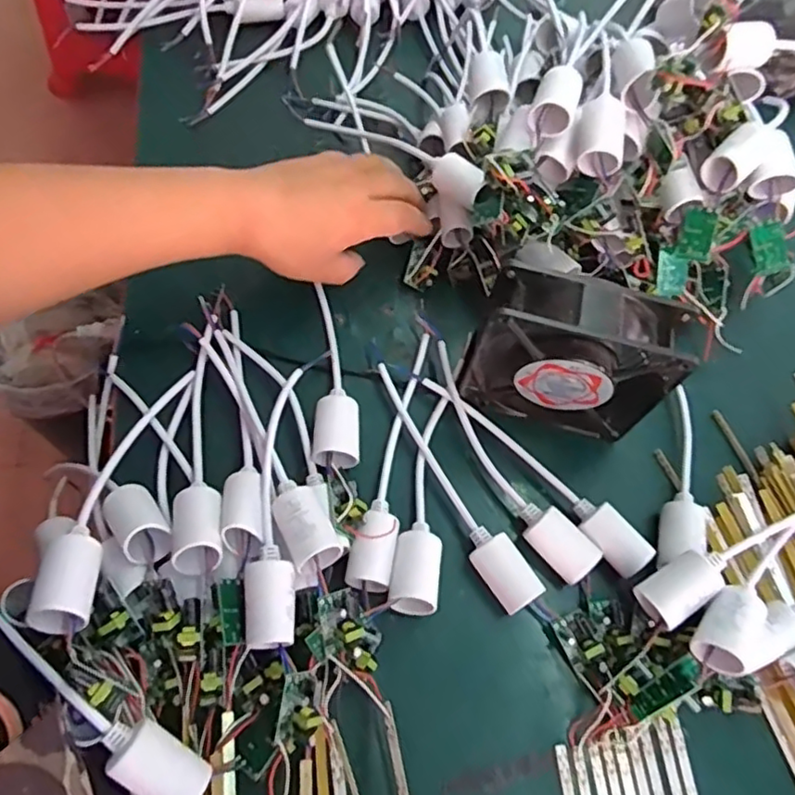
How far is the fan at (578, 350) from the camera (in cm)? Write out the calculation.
Edge pixels: (481, 322), (688, 376)
Physical span ≈ 13.9 cm
Span in the image = √((688 - 481)² + (376 - 322)²) = 214 px
Focal length ≈ 630 px
Depth = focal length × physical span / span in the image = 630 × 13.9 / 214 = 40.9 cm
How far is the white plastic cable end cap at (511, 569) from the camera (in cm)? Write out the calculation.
Edge pixels: (483, 540), (529, 604)
Physical span ≈ 4.9 cm
Span in the image = √((529 - 483)² + (604 - 540)²) = 79 px
Depth = focal length × physical span / span in the image = 630 × 4.9 / 79 = 39.1 cm
